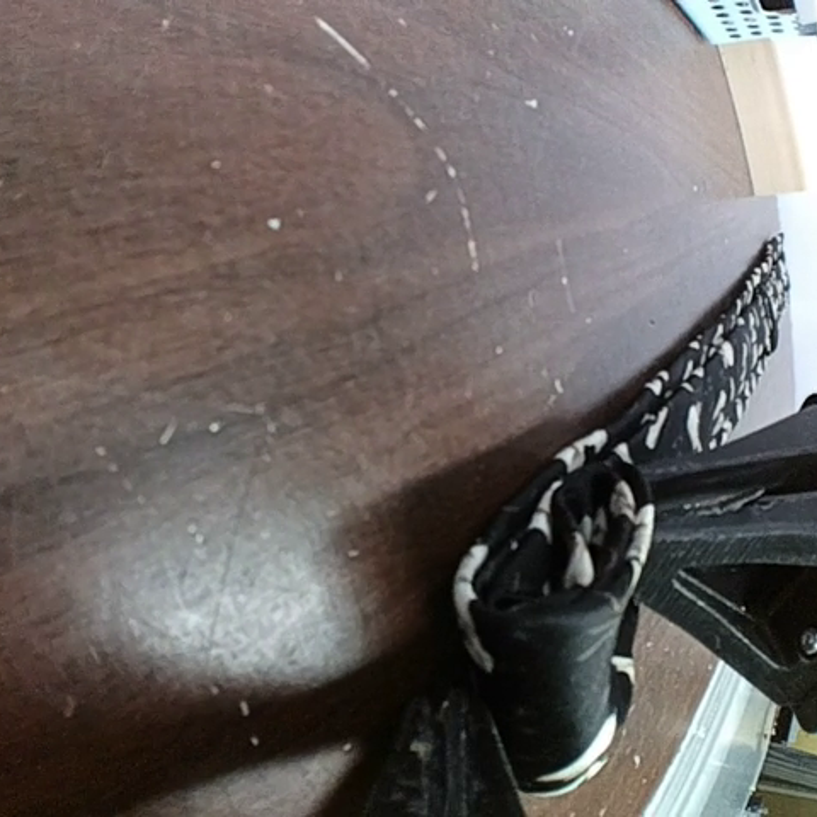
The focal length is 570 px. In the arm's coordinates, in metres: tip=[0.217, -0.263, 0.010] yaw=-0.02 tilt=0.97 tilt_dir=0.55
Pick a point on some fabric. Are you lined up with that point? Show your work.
Fabric: pixel (547, 586)
Where the gripper would land if it went straight down: (445, 717)
Error right in the picture: about 0.012 m
Error up in the picture: about 0.024 m
Picture right, in the arm's axes = (cos(yaw), sin(yaw)) = (cos(-0.02), sin(-0.02)) = (1.000, -0.020)
Picture up, in the arm's axes = (-sin(yaw), cos(yaw)) = (0.020, 1.000)
Move = error right * picture right + error up * picture up = 0.012 * (1.000, -0.020) + 0.024 * (0.020, 1.000) = (0.012, 0.024) m
Target = tip + move = (0.217, -0.263) + (0.012, 0.024) = (0.229, -0.239) m
Distance to move = sqrt(0.012^2 + 0.024^2) = 0.027 m
Lined up (within 0.02 m)? 0.027 >= 0.02, so no
